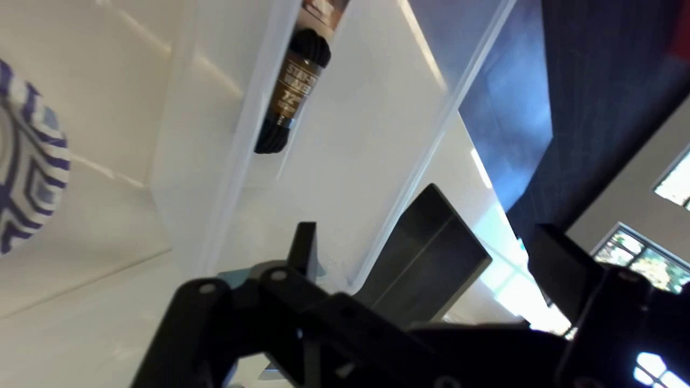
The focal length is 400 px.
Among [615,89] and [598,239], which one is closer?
[615,89]

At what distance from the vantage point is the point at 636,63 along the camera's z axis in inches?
121.61

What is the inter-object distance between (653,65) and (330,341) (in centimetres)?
420.4

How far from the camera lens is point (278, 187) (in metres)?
0.393

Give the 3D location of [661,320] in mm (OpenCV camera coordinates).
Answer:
(88, 35, 112)

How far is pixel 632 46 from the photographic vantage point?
9.410 feet

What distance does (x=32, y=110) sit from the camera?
0.683 feet

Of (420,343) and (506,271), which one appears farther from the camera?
(506,271)

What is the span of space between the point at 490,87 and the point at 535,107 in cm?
66.2

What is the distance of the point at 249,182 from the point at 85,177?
130 millimetres

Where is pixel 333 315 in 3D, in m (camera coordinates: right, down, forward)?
(-0.003, 0.027, 0.090)

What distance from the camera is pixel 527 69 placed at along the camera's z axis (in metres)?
2.293

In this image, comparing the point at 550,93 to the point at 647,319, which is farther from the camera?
the point at 550,93

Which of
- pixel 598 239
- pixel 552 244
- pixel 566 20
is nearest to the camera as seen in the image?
pixel 552 244

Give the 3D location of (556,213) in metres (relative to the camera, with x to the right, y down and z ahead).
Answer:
(2.220, 0.194, 4.215)

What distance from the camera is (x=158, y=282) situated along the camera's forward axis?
372 mm

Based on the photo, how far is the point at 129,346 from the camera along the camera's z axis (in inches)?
15.66

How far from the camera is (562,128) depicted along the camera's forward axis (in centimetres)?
307.1

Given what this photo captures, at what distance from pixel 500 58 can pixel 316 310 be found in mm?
2261

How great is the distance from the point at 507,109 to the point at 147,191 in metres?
2.470

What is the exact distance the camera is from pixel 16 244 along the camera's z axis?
241 millimetres

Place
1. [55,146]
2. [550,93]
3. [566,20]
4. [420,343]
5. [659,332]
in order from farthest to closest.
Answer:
[550,93], [566,20], [55,146], [659,332], [420,343]

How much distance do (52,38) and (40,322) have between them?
9.13 inches
